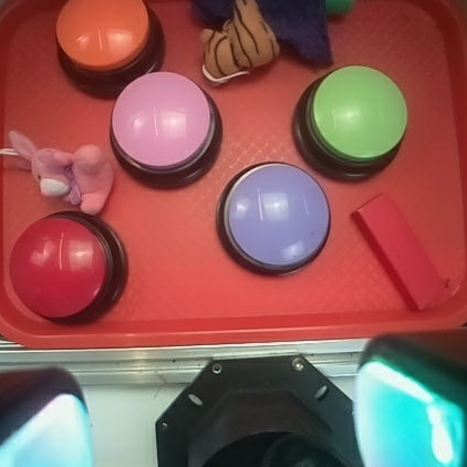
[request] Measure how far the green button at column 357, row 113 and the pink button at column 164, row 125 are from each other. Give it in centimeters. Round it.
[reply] 14 centimeters
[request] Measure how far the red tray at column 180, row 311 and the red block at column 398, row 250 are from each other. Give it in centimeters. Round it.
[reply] 17 centimeters
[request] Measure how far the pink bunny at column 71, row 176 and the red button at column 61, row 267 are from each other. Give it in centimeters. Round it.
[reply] 7 centimeters
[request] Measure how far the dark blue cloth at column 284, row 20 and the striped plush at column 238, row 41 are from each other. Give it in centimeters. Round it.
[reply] 4 centimeters
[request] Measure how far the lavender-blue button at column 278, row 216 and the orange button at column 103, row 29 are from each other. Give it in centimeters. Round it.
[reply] 19 centimeters
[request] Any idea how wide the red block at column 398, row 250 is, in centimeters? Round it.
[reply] 3 centimeters
